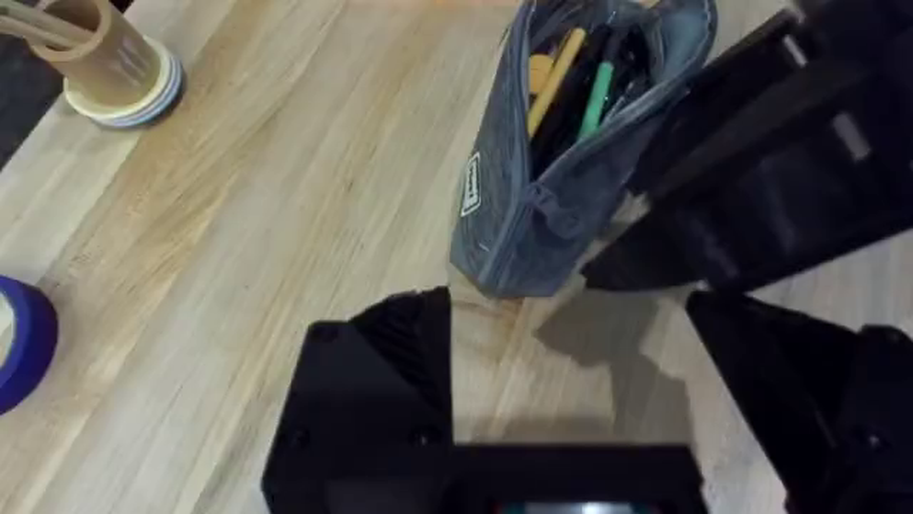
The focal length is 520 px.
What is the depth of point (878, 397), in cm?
11.2
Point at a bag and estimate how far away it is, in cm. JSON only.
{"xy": [531, 220], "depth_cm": 27.8}
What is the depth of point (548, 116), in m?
0.35
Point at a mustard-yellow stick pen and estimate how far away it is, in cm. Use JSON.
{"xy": [578, 34], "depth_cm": 35.9}
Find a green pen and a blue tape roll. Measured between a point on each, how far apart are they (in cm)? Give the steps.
Green pen: at (601, 92), depth ≈ 34.2 cm
Blue tape roll: at (30, 354), depth ≈ 33.0 cm
Difference across the image ≈ 40.4 cm
Depth difference = 34.2 - 33.0 = 1.2 cm
Distance = √(difference across the image² + depth difference²) = √(40.4² + 1.2²) = 40.4 cm
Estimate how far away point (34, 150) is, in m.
0.40
